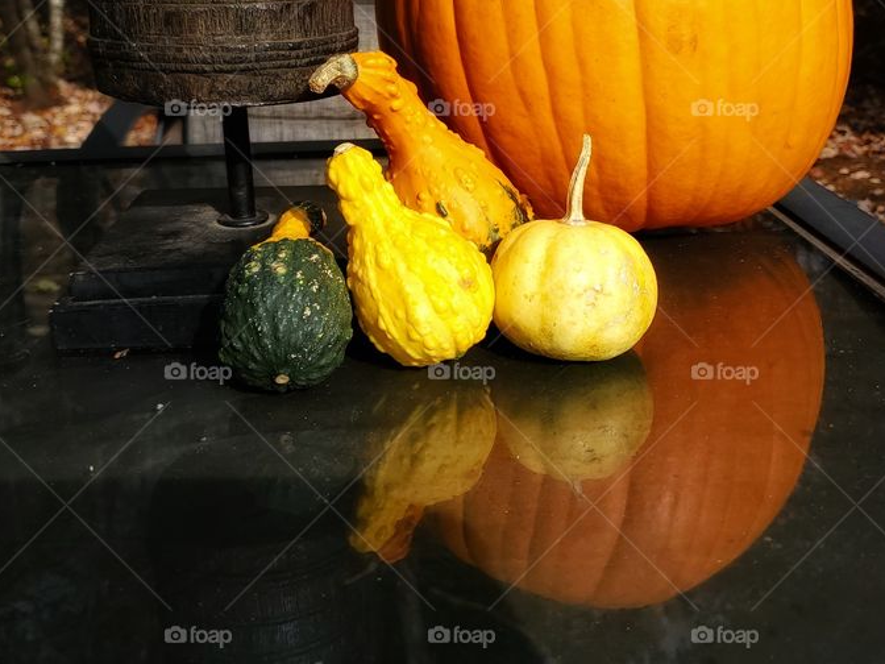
Any idea how far the yellow bumpy gourd seen at (408, 268) is from the spot at (353, 528), in inches? A rough figure will do. Return JSON. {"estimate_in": 6}
how much farther is the spot at (743, 132) compared to the yellow bumpy gourd seen at (408, 268)
Measure in inches. A rough figure will do. Return JSON. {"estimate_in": 6}
Quick one: depth of the metal stand leg seen at (239, 171), in inches? A rough figure will do. Return JSON. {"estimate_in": 36}
camera to the spot at (884, 413) distance pls
Measure in inches. A rough figure will do. Return JSON. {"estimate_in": 30}
Checking: how far is the spot at (353, 528) from my camera right now, in inches? A rough figure will do. Return JSON. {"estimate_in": 27}
